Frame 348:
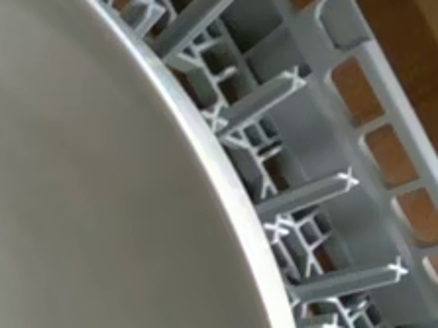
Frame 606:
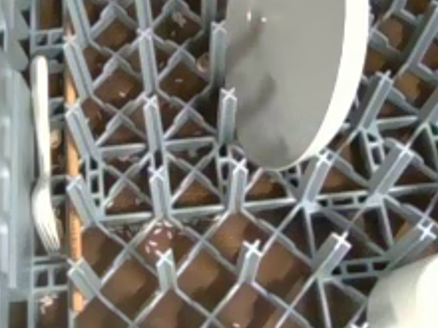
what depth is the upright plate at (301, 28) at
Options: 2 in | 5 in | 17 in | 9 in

17 in

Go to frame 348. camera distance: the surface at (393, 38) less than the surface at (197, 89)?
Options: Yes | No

No

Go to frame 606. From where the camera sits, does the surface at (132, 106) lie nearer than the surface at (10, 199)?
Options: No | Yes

No

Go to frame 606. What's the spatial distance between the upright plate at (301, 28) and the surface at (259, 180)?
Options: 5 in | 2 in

5 in

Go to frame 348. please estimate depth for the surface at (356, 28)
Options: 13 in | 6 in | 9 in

13 in

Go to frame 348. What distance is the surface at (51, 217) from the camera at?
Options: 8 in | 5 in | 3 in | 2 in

5 in

